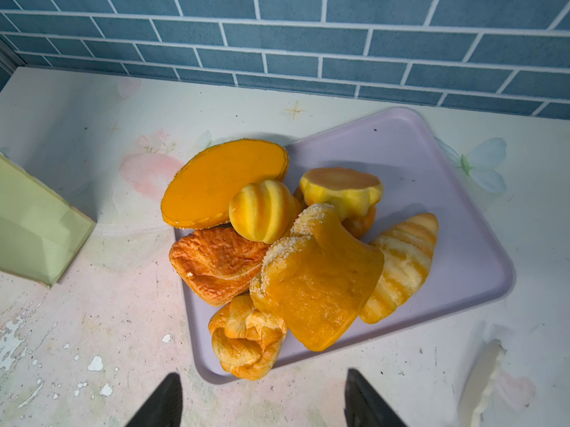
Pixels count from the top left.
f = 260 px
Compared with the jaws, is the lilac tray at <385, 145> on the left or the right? right
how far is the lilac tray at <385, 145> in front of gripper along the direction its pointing 328 mm
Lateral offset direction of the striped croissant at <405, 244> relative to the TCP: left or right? right
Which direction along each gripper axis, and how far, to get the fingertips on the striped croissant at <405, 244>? 163 mm to the right, 45 mm down, 184 mm forward
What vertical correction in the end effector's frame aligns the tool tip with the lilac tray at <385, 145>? 31 mm up
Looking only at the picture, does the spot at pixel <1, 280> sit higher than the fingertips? yes
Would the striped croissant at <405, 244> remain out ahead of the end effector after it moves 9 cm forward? yes
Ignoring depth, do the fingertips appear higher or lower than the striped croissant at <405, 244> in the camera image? lower
